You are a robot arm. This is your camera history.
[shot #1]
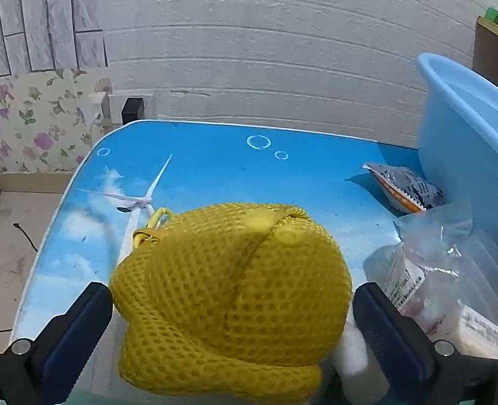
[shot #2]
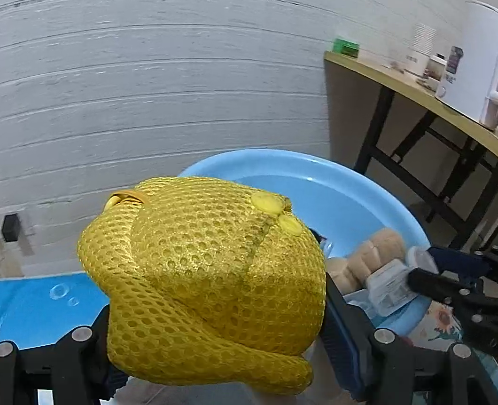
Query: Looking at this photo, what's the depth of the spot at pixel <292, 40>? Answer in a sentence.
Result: The spot at pixel <292, 40> sits about 22.9 in away.
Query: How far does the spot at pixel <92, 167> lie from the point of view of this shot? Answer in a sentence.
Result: That's 23.0 in.
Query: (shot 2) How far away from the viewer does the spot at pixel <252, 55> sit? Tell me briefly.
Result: 22.5 in from the camera.
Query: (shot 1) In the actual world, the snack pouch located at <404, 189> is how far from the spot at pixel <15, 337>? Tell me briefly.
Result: roughly 10.1 in
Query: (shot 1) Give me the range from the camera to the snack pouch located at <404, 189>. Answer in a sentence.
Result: The depth is 7.1 in.
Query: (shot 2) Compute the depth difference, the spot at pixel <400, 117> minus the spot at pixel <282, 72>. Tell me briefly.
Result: Just about 8.8 in.
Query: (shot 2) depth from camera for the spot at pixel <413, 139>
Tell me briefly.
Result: 26.9 in or so.
